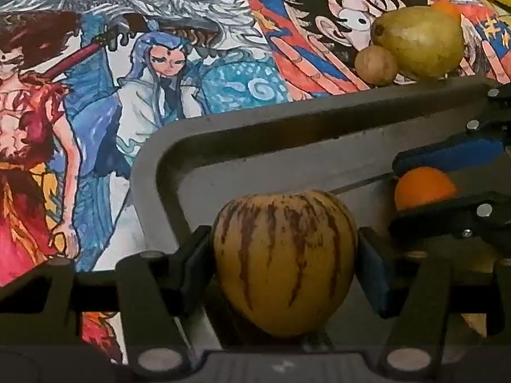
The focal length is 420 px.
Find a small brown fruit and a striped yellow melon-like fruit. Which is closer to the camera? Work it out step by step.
Small brown fruit: pixel (375, 64), depth ≈ 27.6 cm
Striped yellow melon-like fruit: pixel (283, 261), depth ≈ 12.3 cm
Comparison: 12.3 < 27.6
Answer: striped yellow melon-like fruit
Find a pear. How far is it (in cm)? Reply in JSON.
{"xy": [418, 40], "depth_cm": 27.5}
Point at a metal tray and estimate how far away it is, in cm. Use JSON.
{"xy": [166, 154], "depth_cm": 18.6}
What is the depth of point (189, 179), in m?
0.192
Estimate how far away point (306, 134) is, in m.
0.231
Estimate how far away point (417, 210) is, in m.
0.190
